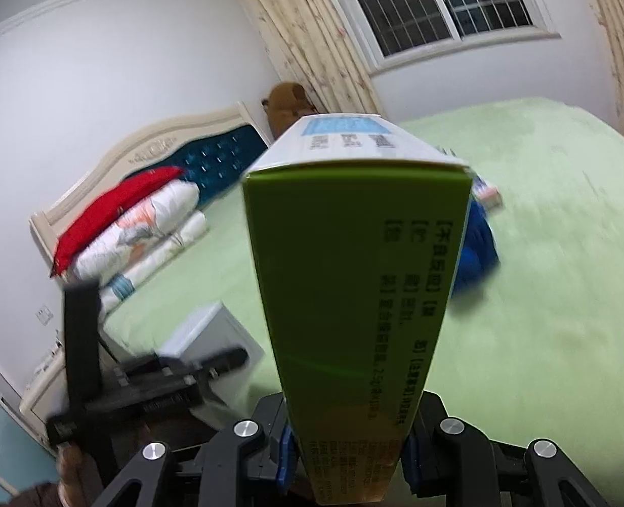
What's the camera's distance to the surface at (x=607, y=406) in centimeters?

9.7

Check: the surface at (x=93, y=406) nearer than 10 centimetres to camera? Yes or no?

no

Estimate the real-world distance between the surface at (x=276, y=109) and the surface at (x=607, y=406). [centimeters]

259.2

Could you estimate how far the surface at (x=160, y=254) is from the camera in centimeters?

110.2

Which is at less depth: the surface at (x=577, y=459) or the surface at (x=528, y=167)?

surface at (x=577, y=459)

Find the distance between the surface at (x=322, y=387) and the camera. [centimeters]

6.3

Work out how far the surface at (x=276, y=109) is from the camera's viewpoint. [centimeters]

232.0

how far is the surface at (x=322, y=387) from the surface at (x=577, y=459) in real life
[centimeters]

14.9

